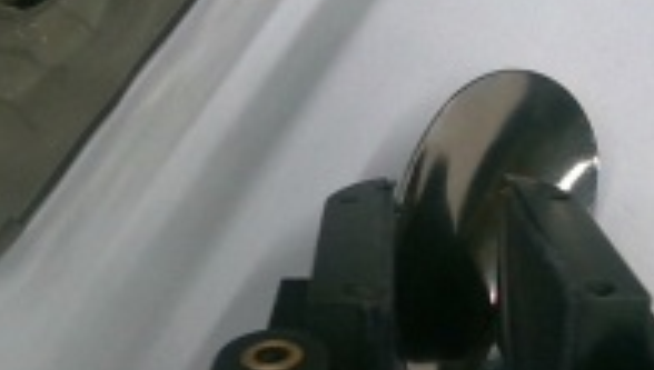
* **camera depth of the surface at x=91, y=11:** 11.2cm
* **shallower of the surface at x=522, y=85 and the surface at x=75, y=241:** the surface at x=522, y=85
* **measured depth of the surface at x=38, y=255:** 12.2cm
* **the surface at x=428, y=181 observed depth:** 9.7cm
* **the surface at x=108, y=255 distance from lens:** 12.1cm
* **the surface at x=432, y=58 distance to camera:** 12.9cm
